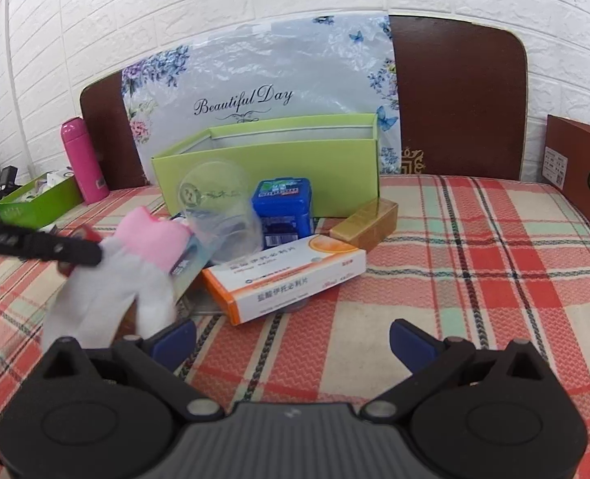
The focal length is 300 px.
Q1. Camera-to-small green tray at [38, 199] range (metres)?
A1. About 0.452 meters

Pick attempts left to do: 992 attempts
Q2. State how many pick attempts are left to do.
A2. There are 992 pick attempts left to do.

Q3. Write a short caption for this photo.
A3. A robot gripper faces a cluttered table with assorted boxes and other small items.

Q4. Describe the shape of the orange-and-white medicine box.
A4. A flat rectangular box

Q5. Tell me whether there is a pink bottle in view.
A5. Yes, a pink bottle stands at the left, toward the back.

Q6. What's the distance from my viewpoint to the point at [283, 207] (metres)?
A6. About 0.268 meters

